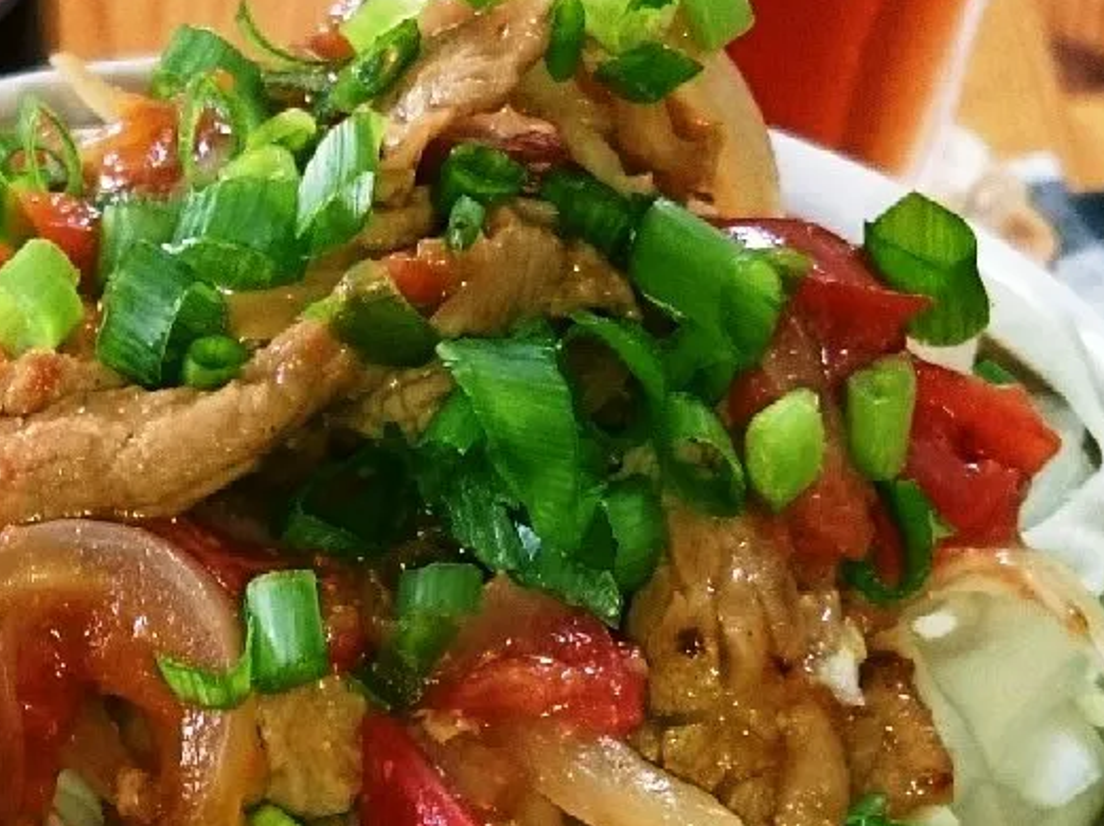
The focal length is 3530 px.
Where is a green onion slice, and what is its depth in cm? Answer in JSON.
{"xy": [528, 426], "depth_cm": 29.6}
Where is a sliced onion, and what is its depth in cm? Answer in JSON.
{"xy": [117, 661], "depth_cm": 30.0}
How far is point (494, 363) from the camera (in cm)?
29.7
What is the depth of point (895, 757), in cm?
31.9
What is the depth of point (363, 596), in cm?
30.7
